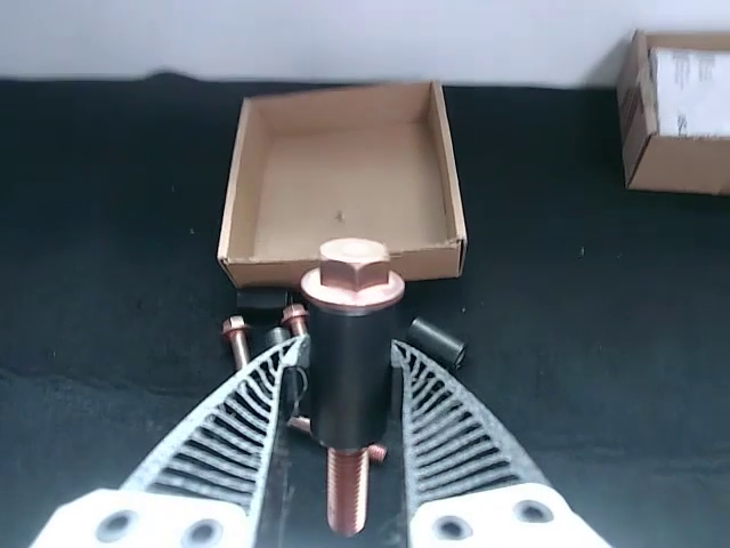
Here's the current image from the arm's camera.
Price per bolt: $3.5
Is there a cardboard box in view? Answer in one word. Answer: Yes
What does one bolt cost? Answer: One bolt costs $3.5.
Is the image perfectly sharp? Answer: No, the image looks somewhat soft and hazy.
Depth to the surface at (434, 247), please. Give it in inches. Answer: 12.7in
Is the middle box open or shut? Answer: Open at the top
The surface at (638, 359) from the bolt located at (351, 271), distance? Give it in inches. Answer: 10.3in
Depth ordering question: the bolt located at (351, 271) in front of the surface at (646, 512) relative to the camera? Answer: yes
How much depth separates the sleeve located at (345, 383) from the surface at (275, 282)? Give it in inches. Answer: 9.2in
